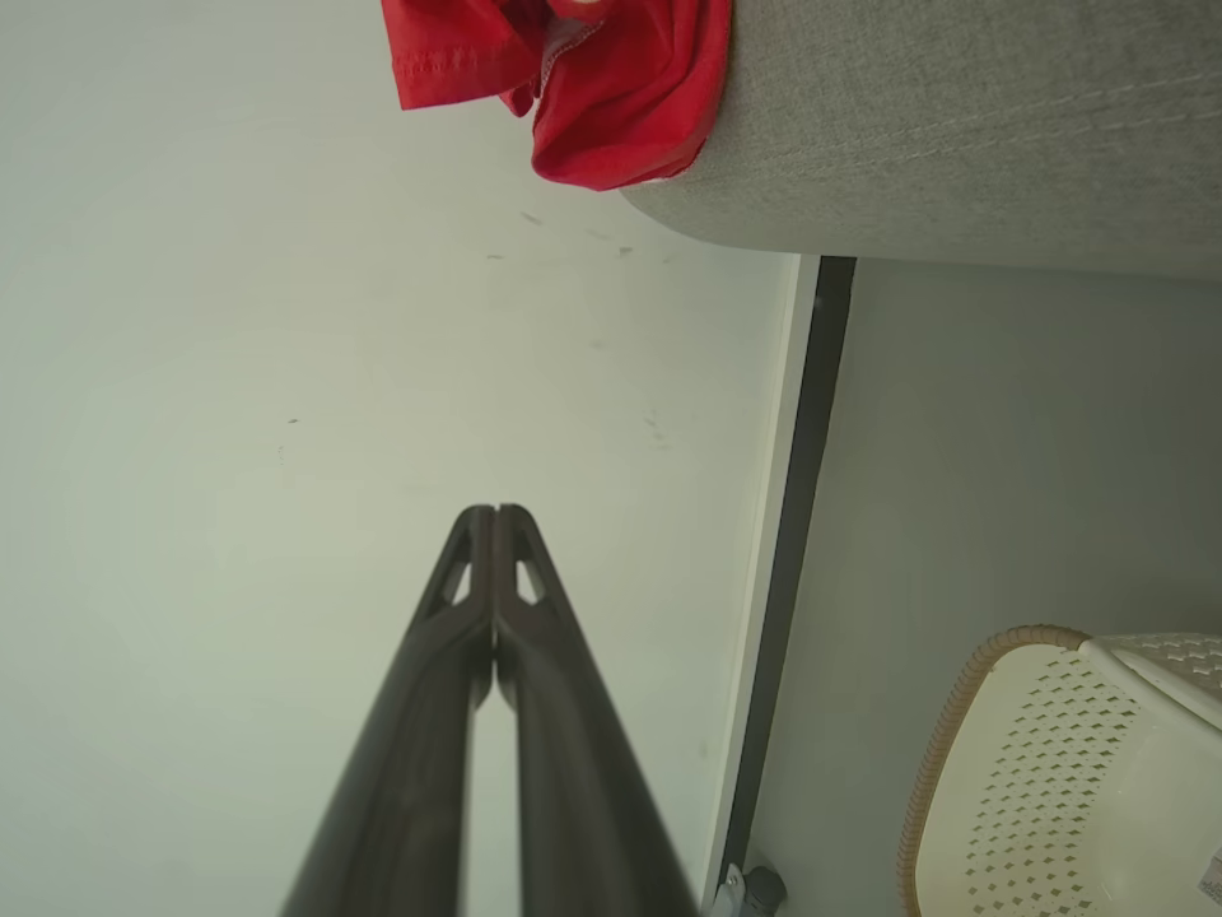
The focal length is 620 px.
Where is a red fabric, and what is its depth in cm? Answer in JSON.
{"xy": [629, 93], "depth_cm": 24.8}
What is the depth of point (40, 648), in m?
0.684
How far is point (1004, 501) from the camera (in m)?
0.493
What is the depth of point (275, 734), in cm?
78.7
